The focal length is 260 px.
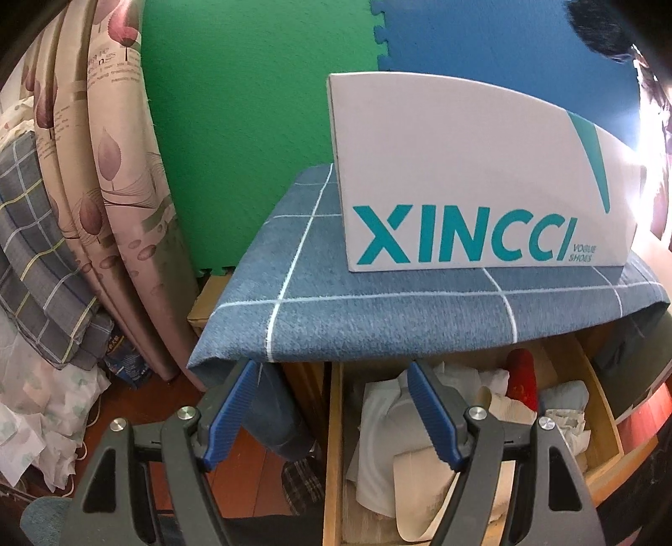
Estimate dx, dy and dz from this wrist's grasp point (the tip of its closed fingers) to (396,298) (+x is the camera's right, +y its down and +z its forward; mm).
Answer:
(34, -30, 3)

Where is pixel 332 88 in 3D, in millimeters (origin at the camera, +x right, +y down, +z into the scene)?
(0, -94, 94)

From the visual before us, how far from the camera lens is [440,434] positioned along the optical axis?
0.236ft

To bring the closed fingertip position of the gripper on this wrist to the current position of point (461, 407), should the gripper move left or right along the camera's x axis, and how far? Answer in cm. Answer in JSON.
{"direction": "right", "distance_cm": 4.5}

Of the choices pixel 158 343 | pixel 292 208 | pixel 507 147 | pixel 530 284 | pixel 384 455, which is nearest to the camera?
pixel 507 147

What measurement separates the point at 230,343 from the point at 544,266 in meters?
0.214

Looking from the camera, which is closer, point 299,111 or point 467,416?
point 467,416

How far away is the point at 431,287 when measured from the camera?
140 millimetres

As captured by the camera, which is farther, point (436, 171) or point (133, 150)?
point (133, 150)

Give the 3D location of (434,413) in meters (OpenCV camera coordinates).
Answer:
(0.036, 0.043, 0.079)

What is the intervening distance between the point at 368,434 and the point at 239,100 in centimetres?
62.7

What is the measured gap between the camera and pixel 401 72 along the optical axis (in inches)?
3.38

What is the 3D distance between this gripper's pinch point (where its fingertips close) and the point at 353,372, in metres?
0.212

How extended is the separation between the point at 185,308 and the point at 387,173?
550mm

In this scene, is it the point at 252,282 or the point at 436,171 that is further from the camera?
the point at 252,282

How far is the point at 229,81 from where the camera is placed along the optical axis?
389 mm

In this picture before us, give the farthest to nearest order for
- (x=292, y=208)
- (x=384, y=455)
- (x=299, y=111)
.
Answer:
1. (x=299, y=111)
2. (x=292, y=208)
3. (x=384, y=455)

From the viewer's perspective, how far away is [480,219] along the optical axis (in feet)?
0.427

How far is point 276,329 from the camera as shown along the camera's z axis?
12.4 centimetres

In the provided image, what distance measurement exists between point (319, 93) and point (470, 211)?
47.0 centimetres

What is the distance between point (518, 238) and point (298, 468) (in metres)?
0.512

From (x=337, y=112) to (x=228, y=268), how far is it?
0.627 metres

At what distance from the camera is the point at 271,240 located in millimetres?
206

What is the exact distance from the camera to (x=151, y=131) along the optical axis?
38.7 cm

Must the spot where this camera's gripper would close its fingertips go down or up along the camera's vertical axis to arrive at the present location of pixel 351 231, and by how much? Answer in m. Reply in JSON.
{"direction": "up", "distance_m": 0.068}

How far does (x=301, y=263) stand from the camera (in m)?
0.171

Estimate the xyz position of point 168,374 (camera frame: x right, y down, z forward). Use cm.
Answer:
(-49.5, 25.6, 63.9)
